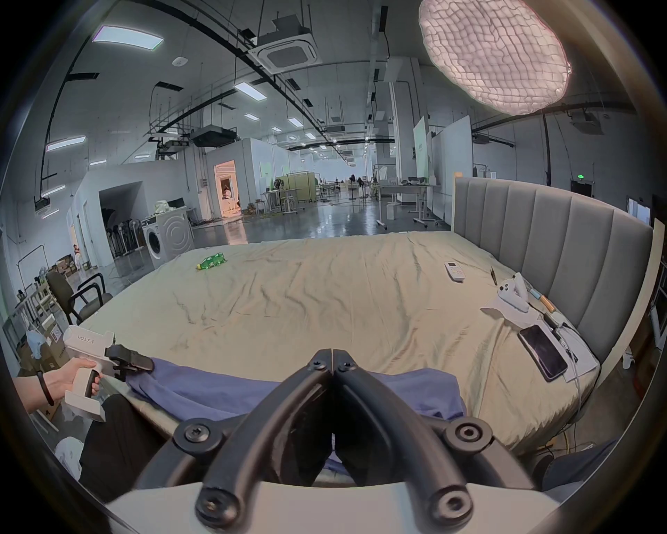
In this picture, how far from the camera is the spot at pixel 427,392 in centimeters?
26
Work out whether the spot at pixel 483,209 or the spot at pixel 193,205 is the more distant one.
spot at pixel 193,205
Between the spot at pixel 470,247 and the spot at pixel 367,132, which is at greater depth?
spot at pixel 367,132
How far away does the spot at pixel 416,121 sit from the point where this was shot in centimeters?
451
